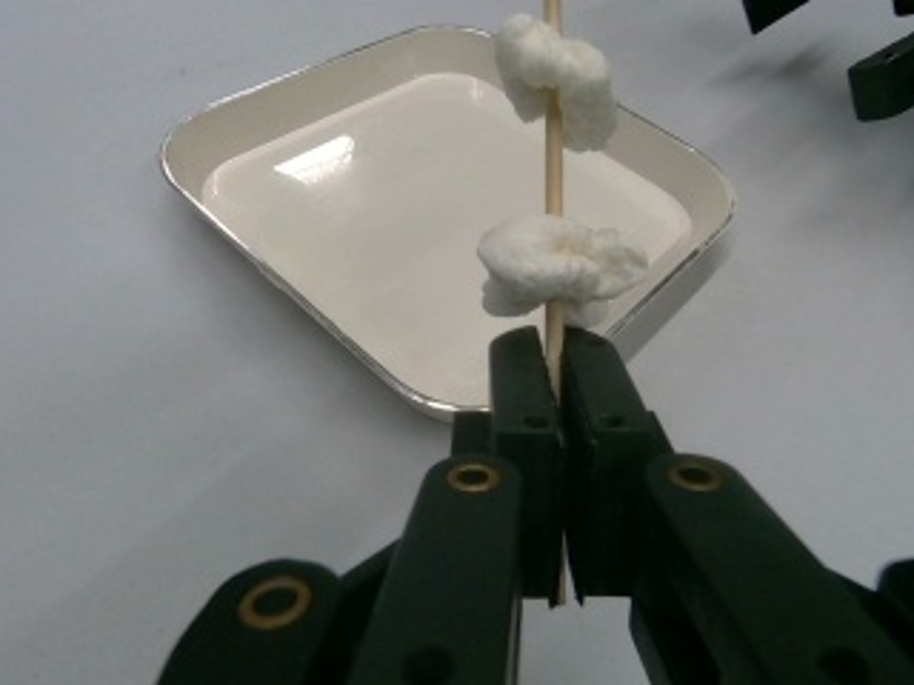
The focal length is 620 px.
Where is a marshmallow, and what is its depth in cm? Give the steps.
Location: (544, 61)
Edges: (499, 47), (616, 118)
Apparent size = √((616 - 499)² + (118 - 47)²) = 137 px
Real size ≈ 2.2 cm
Distance from the camera = focal length · real size / apparent size = 620 · 2.2 / 137 = 10.0 cm
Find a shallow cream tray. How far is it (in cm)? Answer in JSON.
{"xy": [352, 166], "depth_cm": 22.3}
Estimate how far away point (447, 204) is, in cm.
21.7
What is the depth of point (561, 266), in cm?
8.7
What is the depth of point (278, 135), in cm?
22.5
